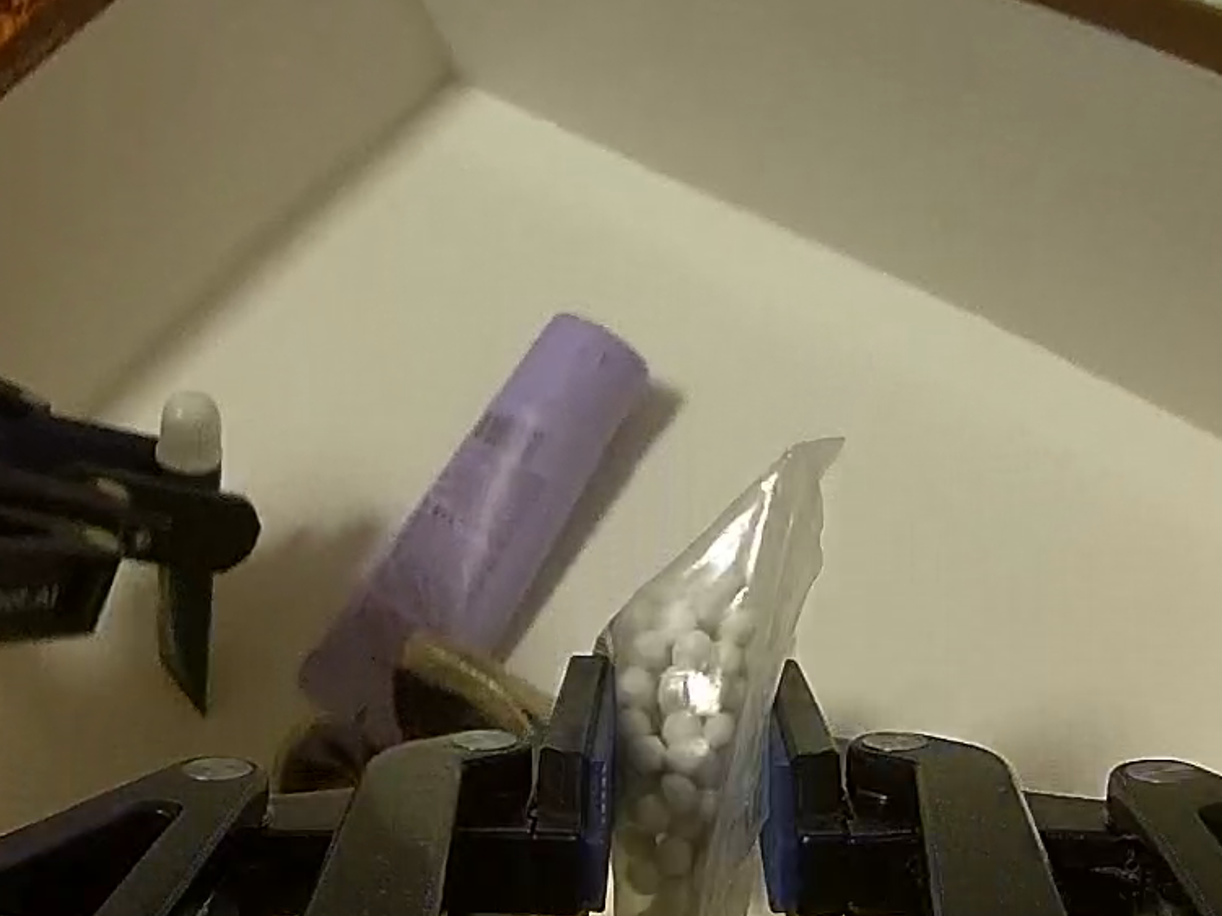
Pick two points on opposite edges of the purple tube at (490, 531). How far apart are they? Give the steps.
Actual size ≈ 10.7 cm
Edges: (354, 723), (624, 344)
Size in pixels = √((624 - 354)² + (723 - 344)²) = 465 px
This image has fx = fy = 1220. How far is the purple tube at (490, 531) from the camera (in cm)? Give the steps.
Depth = focal length × actual size / size in pixels = 1220 × 10.7 / 465 = 28.1 cm
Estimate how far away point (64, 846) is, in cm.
7.3
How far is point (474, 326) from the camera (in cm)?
33.8
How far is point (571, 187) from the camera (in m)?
0.36
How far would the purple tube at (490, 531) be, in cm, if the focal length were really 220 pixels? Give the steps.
Depth = focal length × actual size / size in pixels = 220 × 10.7 / 465 = 5.1 cm
